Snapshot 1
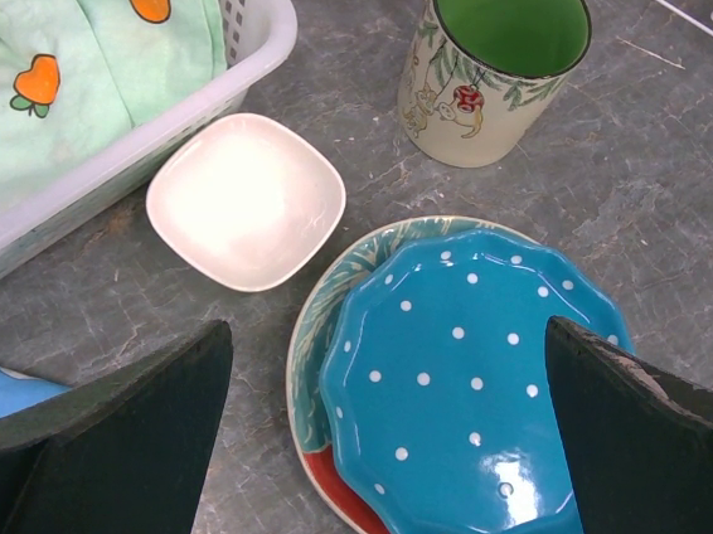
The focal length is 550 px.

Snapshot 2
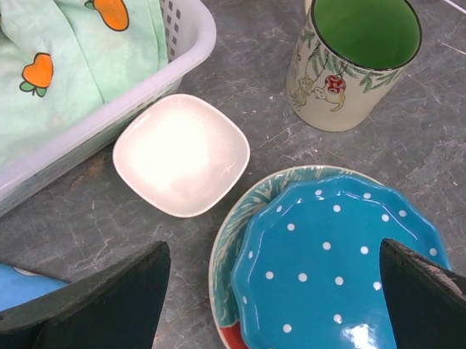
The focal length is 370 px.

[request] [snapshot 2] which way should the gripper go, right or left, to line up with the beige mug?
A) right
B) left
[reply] A)
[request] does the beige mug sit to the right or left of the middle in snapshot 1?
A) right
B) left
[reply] A)
